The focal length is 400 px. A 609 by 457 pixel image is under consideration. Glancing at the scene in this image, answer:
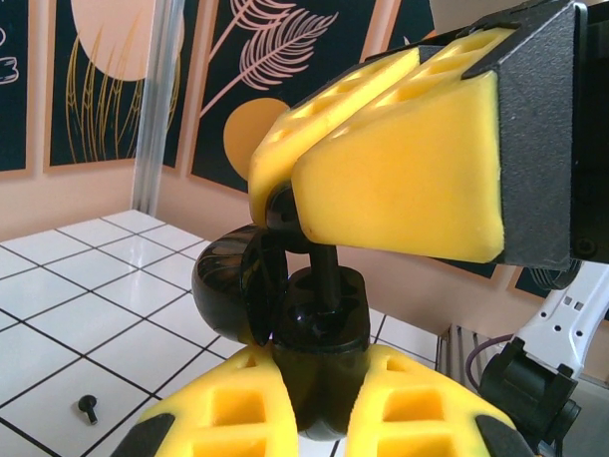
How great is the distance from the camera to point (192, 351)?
50.9 cm

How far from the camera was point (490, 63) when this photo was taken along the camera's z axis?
6.6cm

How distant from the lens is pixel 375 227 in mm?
73

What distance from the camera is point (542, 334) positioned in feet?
1.307

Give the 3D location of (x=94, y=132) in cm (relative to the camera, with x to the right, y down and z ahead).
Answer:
(-40.2, -18.4, 75.0)

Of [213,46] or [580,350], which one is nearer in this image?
[580,350]

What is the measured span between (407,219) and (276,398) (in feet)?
0.128

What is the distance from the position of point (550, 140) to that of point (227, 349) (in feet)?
1.676

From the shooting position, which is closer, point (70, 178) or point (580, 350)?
point (580, 350)

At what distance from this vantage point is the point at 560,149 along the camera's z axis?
0.263ft

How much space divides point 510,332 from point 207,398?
0.793m

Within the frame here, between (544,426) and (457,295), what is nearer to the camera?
(544,426)

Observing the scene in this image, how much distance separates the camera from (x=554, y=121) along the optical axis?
77 millimetres

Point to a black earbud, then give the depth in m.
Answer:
(326,265), 0.084 m

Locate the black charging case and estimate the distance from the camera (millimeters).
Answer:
[324,335], 79 millimeters

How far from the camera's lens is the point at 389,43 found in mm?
690

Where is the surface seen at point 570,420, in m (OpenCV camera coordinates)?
(0.261, 0.188, 0.381)

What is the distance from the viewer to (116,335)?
19.72 inches

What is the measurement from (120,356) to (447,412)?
0.488 metres
